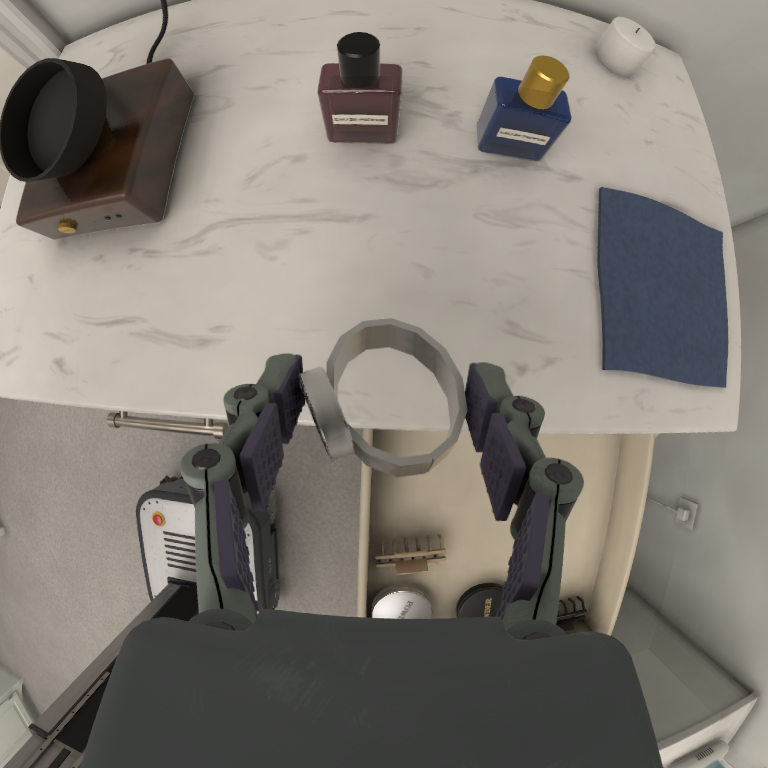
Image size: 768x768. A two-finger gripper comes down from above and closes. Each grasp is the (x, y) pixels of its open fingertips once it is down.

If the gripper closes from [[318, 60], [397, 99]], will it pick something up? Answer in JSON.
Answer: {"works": true}

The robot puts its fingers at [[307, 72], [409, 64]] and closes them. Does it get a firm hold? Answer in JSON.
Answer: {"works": true}

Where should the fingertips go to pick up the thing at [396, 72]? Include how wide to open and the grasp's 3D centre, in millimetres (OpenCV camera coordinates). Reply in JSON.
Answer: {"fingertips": [[311, 77], [408, 75]], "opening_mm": 64, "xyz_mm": [-16, -202, 201]}

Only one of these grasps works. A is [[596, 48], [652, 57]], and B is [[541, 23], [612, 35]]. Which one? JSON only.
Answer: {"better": "A", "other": "finger_hits_object"}

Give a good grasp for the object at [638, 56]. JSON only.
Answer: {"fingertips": [[595, 28], [650, 71]]}

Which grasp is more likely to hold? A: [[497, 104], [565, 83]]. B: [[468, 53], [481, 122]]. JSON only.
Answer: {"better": "A", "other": "misses"}

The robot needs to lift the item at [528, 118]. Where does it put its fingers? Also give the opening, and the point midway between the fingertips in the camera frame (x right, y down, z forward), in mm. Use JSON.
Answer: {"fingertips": [[496, 63], [582, 118]], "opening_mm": 71, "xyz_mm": [107, -203, 202]}

